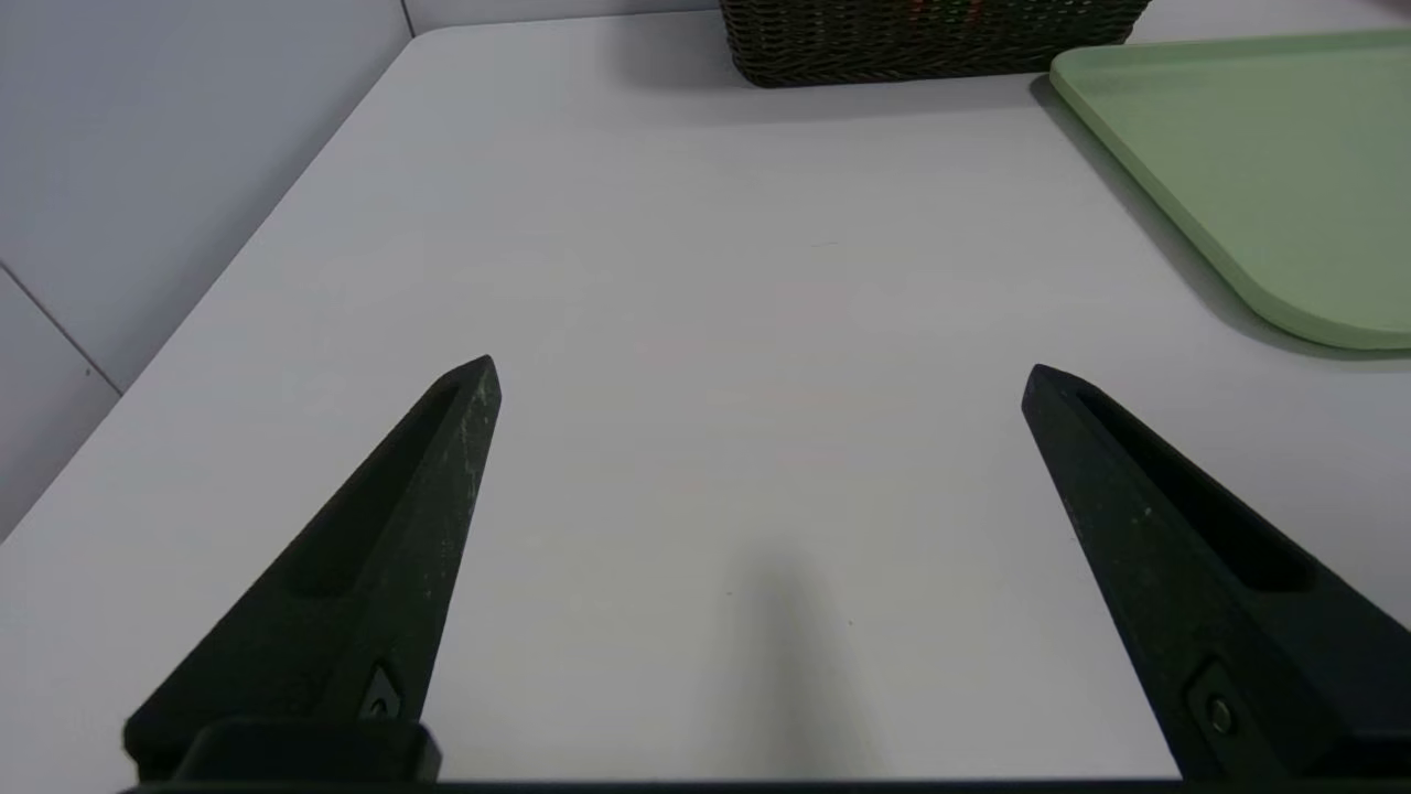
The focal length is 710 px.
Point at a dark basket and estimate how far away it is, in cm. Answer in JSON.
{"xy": [806, 42], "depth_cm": 40.8}
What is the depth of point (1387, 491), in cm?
20.1
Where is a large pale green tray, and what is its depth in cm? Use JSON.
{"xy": [1251, 125], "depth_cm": 35.5}
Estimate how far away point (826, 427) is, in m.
0.233
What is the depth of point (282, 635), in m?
0.069
